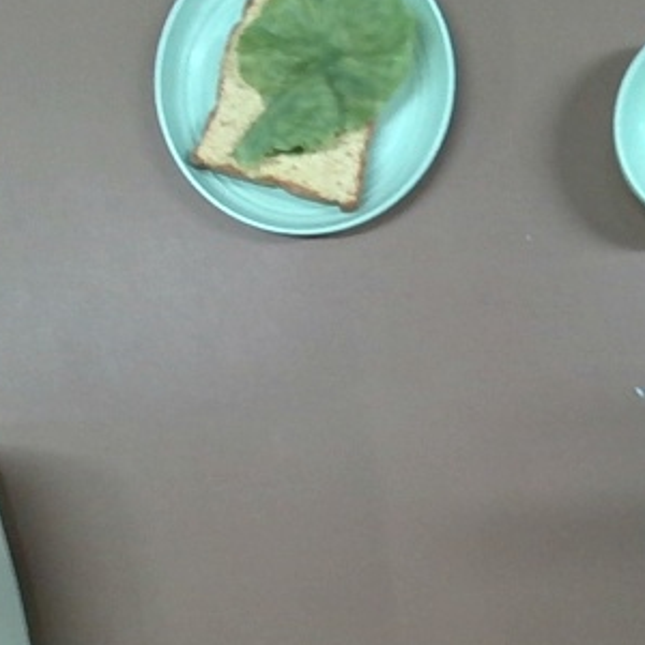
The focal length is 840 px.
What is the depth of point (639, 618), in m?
0.60
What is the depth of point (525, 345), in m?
0.59
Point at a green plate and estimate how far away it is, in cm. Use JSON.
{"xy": [411, 136], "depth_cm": 56.4}
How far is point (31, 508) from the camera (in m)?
0.62
